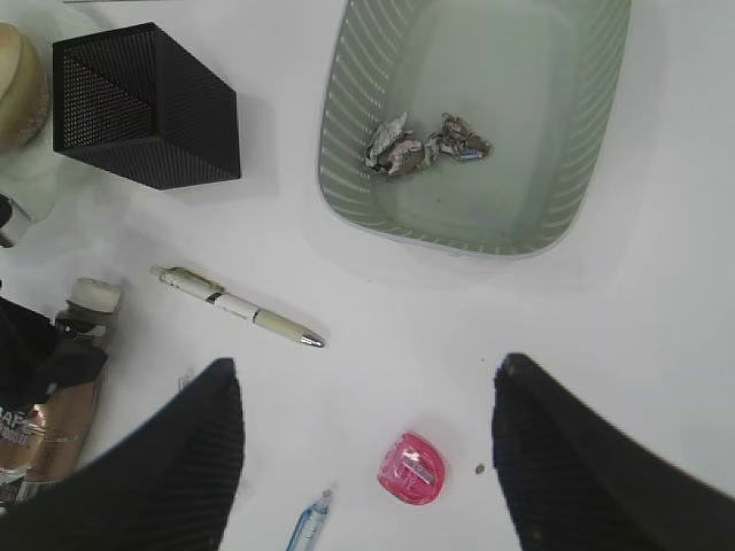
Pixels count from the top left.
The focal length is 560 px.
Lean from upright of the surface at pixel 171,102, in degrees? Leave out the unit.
1
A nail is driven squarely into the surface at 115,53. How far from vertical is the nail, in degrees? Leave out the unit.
90
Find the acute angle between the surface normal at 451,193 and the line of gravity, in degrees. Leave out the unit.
1
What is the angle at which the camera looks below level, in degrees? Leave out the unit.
76
